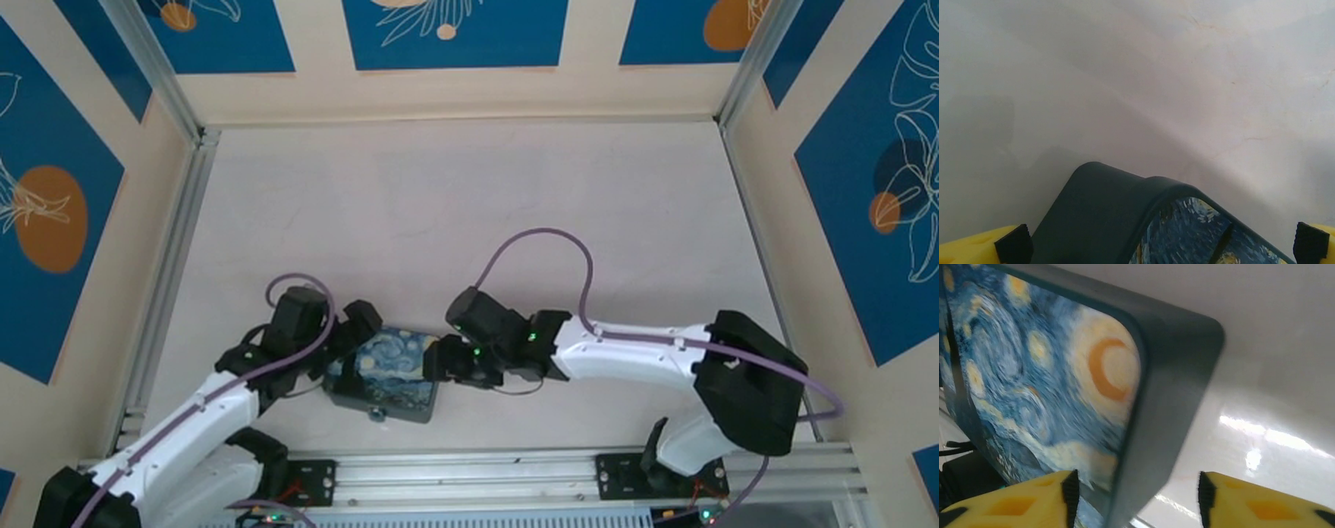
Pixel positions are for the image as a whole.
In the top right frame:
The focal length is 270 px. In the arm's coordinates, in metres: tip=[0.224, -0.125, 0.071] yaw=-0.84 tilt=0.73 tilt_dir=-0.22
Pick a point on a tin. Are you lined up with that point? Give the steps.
Tin: pixel (1109, 248)
Where the gripper would land if lowered vertically: (1096, 201)
Error right in the picture ≈ -0.021 m (as if seen from straight overhead; perspective puts the point's pixel right of the landing spot)
Error up in the picture ≈ 0.004 m
Picture right, in the arm's axes = (cos(yaw), sin(yaw)) = (cos(-0.84), sin(-0.84)) = (0.667, -0.745)
Picture up, in the arm's axes = (-sin(yaw), cos(yaw)) = (0.745, 0.667)
Move = error right · picture right + error up · picture up = -0.021 · (0.667, -0.745) + 0.004 · (0.745, 0.667) = (-0.011, 0.018) m
Goal = tip + move = (0.224, -0.125) + (-0.011, 0.018) = (0.213, -0.107) m
Length of the move = √((-0.011)² + 0.018²) = 0.021 m
Lined up (within 0.02 m)? 0.021 ≥ 0.02, so no
